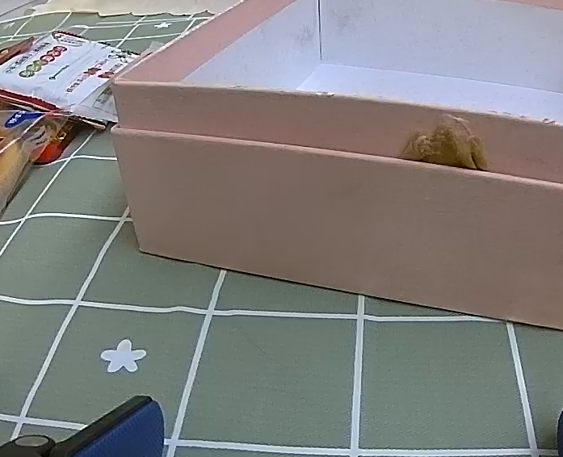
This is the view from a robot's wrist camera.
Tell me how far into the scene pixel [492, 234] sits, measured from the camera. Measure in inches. 6.3 inches.
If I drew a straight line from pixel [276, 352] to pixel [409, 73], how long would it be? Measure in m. 0.226 metres.
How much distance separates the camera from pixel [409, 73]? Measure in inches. 13.5 inches.
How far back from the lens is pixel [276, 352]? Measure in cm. 17.6 centimetres.
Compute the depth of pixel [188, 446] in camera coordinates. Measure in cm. 14.9 centimetres.
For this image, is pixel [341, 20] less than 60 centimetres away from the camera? Yes.
